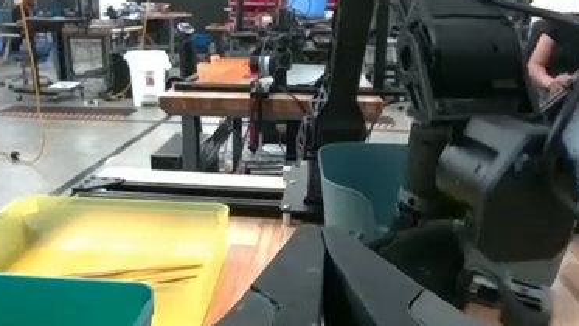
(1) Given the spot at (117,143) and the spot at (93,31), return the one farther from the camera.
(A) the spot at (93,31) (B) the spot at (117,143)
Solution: (A)
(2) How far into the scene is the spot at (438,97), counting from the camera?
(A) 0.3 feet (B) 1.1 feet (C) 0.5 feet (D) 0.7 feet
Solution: (B)
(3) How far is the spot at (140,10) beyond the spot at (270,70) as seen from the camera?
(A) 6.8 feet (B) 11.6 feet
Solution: (B)
